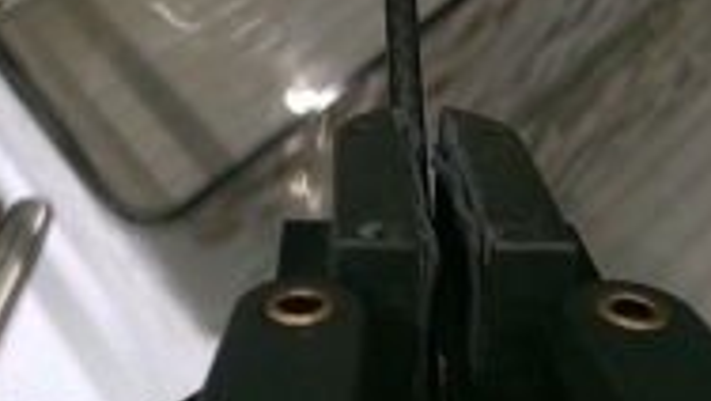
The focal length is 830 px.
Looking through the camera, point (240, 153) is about 24 cm away.
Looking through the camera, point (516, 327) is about 7 cm away.
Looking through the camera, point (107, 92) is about 26 cm away.
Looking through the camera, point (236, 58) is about 26 cm away.
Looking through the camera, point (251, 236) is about 18 cm away.
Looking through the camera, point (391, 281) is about 8 cm away.
